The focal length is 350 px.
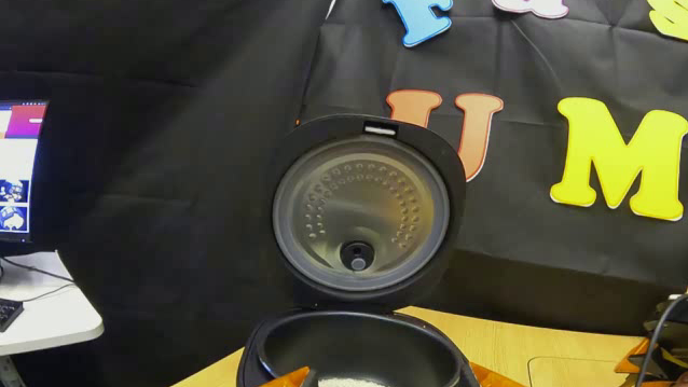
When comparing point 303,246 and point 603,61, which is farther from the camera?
point 603,61

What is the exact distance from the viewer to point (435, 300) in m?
0.813

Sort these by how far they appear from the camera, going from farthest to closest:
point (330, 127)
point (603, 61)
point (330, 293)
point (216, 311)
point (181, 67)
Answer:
point (216, 311) > point (181, 67) > point (603, 61) > point (330, 293) > point (330, 127)

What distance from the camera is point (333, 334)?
343mm

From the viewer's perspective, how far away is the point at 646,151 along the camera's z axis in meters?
0.534

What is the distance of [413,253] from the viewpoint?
15.17 inches

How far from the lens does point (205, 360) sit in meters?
0.868

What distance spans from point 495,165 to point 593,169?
239mm

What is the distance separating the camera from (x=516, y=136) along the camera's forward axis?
28.97 inches

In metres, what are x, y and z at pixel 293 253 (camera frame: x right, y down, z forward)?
(-0.056, 0.074, 0.367)

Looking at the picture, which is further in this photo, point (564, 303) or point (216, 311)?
point (216, 311)

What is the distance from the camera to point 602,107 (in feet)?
1.971

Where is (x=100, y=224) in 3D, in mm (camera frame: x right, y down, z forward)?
(-621, 66, 704)

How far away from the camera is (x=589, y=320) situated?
0.614 meters

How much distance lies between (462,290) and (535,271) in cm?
19.3

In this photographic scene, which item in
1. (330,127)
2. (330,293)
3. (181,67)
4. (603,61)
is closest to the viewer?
(330,127)

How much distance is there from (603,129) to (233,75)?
3.121ft

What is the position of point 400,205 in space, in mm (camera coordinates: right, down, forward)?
(62, 15, 371)

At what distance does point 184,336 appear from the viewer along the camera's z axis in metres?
0.833

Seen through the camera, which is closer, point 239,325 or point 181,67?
point 181,67

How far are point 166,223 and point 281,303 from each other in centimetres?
45.9

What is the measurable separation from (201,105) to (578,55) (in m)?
0.972

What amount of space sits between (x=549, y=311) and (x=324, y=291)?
2.056 ft
